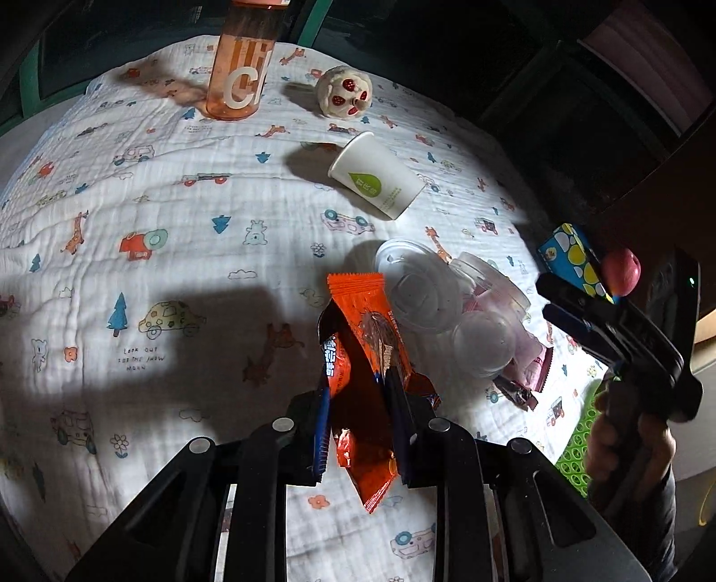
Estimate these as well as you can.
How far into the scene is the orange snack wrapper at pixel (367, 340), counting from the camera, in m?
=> 0.114
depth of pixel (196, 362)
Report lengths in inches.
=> 6.1
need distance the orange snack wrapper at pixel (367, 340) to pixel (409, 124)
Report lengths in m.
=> 0.508
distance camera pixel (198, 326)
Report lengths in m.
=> 0.164
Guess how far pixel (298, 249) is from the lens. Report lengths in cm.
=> 22.4
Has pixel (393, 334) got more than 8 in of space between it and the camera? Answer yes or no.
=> No
